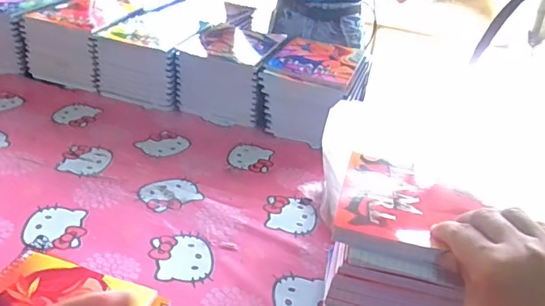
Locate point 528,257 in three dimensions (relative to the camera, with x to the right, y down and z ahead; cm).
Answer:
(14.9, 6.1, 29.0)

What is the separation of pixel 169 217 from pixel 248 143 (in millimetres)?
241

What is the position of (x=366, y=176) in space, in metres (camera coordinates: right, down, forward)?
(0.082, 0.020, 0.434)

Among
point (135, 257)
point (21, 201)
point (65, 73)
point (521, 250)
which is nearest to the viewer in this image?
point (521, 250)

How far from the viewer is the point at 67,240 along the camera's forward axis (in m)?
0.599

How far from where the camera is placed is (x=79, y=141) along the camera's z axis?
796 millimetres

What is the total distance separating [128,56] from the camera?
3.019 ft

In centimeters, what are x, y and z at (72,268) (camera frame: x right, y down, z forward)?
(-20.4, 11.8, 50.8)

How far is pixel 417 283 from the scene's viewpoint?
36.8cm

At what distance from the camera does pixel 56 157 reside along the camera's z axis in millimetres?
752

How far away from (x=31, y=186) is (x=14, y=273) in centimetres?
21.7

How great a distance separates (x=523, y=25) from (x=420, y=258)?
64.42 inches

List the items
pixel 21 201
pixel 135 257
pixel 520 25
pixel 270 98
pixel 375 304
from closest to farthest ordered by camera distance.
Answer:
pixel 375 304 → pixel 135 257 → pixel 21 201 → pixel 270 98 → pixel 520 25

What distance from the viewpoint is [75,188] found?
0.690m

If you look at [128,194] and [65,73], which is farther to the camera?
[65,73]

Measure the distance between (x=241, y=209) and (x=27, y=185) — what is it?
0.293m

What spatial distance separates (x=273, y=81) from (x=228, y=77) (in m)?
0.094

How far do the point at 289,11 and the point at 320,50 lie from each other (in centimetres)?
56.0

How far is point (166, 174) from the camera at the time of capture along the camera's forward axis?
29.38 inches

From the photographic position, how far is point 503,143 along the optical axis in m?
0.638

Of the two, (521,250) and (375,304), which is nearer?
(521,250)

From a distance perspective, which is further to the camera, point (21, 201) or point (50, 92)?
point (50, 92)

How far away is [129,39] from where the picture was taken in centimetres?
91.0
